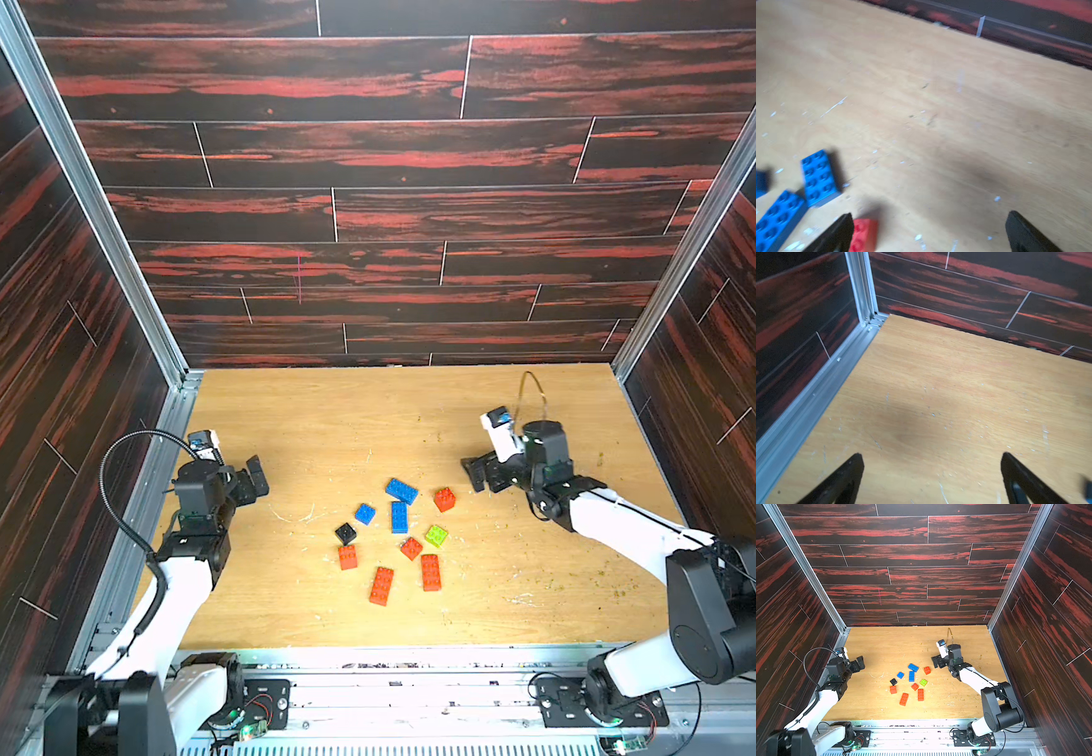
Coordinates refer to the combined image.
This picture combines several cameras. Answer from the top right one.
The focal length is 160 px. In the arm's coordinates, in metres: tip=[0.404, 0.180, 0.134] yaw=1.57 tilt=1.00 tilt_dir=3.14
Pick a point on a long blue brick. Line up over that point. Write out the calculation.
Long blue brick: pixel (819, 177)
Spot straight below the gripper: (925, 227)
Offset right in the picture ≈ -0.135 m
Offset up in the picture ≈ 0.050 m
Picture right, in the arm's axes = (cos(yaw), sin(yaw)) = (cos(1.57), sin(1.57)) = (0.001, 1.000)
Picture up, in the arm's axes = (-sin(yaw), cos(yaw)) = (-1.000, 0.001)
Move = offset right × picture right + offset up × picture up = -0.135 × (0.001, 1.000) + 0.050 × (-1.000, 0.001) = (-0.050, -0.135) m
Goal = tip + move = (0.404, 0.180) + (-0.050, -0.135) = (0.354, 0.045) m
Length of the move = √((-0.050)² + (-0.135)²) = 0.144 m
Already lined up (within 0.02 m)? 0.144 ≥ 0.02, so no
